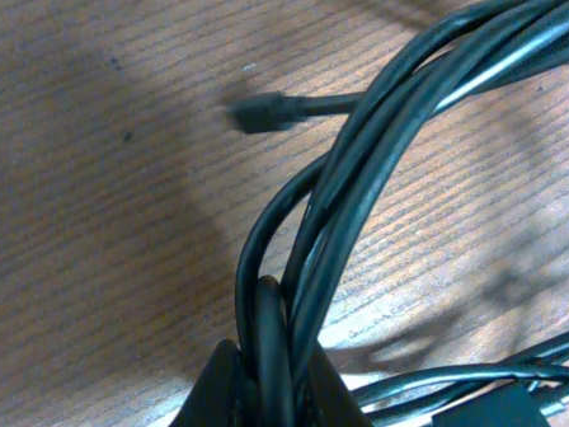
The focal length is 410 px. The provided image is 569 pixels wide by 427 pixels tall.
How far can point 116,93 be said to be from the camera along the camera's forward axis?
11.7cm

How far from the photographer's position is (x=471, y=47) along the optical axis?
0.265 feet

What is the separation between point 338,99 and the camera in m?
0.130

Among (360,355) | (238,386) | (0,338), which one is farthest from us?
(360,355)

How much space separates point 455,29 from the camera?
0.290 ft

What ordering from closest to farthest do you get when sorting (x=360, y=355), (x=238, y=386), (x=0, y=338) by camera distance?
(x=238, y=386), (x=0, y=338), (x=360, y=355)

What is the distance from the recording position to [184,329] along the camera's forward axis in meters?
0.120

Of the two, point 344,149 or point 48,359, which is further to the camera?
point 48,359

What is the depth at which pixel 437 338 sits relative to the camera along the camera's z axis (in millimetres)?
139

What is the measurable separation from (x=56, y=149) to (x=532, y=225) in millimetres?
158

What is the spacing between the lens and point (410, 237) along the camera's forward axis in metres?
0.138

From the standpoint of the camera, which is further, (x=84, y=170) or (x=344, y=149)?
(x=84, y=170)

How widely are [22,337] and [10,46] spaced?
0.264 ft

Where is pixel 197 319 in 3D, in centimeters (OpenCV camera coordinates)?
(-2.6, 3.1, 12.1)

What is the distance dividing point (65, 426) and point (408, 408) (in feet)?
0.327

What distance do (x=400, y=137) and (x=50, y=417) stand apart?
0.385 feet

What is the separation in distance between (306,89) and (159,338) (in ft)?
0.289

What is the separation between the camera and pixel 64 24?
11.4 cm

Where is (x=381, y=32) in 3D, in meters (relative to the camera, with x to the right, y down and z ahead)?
(0.032, -0.060, 0.137)

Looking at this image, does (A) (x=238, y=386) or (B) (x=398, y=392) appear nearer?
(A) (x=238, y=386)

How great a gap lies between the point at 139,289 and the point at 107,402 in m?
0.033

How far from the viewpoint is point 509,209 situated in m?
0.147

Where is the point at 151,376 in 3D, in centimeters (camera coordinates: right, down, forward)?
(-3.9, 4.8, 11.8)
